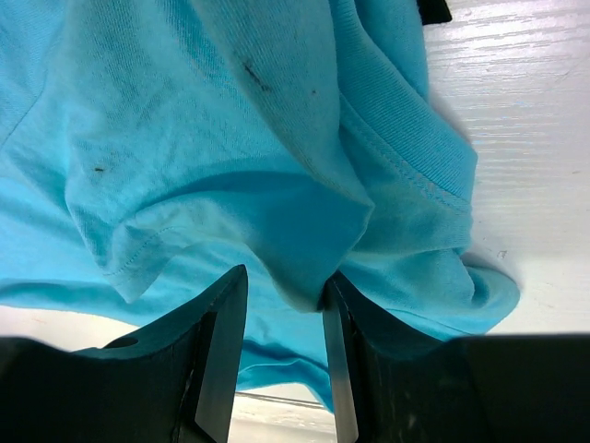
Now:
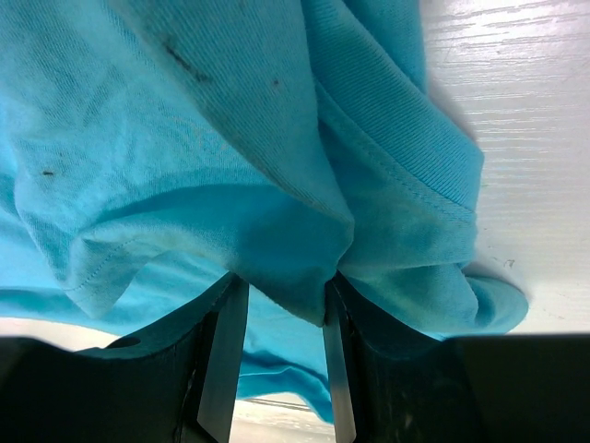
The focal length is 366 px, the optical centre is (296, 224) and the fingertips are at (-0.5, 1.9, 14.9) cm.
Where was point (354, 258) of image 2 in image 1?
[365, 247]
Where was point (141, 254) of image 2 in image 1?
[173, 244]
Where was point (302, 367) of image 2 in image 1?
[311, 360]
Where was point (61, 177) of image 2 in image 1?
[109, 173]
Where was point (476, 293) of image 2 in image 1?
[472, 277]
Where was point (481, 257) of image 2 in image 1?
[477, 247]
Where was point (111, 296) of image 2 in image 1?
[145, 281]
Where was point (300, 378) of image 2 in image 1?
[309, 371]
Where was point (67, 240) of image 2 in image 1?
[108, 230]
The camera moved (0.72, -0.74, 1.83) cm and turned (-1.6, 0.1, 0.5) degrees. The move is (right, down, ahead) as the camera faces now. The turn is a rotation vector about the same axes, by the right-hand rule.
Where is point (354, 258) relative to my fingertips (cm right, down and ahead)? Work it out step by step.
Same point in image 1: (365, 247)
Lens distortion: small
With the camera's turn undone = (365, 247) rotated by (1.6, -0.1, -0.5) degrees = (364, 236)
Parallax in y = 236 - 258 = -22 px
Pixels from centre = 236 - 224 = 12 px
Depth = (focal length * move down - pixels from centre * move ahead) / parallax = (366 * (-0.74) - 12 * 1.83) / (-22) = (-270.84 - 21.96) / (-22) = -292.8 / (-22) = 13.3 cm
Right of the camera = (x - centre x) * depth / focal length = (354 - 296) * 13.3 / 366 = 2.1 cm
Down from the camera = (y - centre y) * depth / focal length = (258 - 224) * 13.3 / 366 = 1.2 cm
Offset = (right, down, depth) - fingertips = (2.1, 1.2, 13.3) - (-0.5, 1.9, 14.9) = (2.6, -0.7, -1.6) cm
Between the fingers? maybe
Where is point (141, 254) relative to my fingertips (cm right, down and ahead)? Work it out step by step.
Same point in image 1: (173, 244)
Lens distortion: small
With the camera's turn undone = (173, 244) rotated by (1.6, -0.1, -0.5) degrees = (173, 235)
Parallax in x = 173 - 141 = 32 px
Pixels from centre = 173 - 296 = -123 px
Depth = (focal length * move right - pixels from centre * move ahead) / parallax = (366 * 0.72 - (-123) * 1.83) / 32 = (263.52 - (-225.09)) / 32 = 488.61 / 32 = 15.3 cm
Right of the camera = (x - centre x) * depth / focal length = (141 - 296) * 15.3 / 366 = -6.5 cm
Down from the camera = (y - centre y) * depth / focal length = (254 - 224) * 15.3 / 366 = 1.3 cm
Offset = (right, down, depth) - fingertips = (-6.5, 1.3, 15.3) - (-0.5, 1.9, 14.9) = (-6.0, -0.6, 0.4) cm
Between the fingers? no
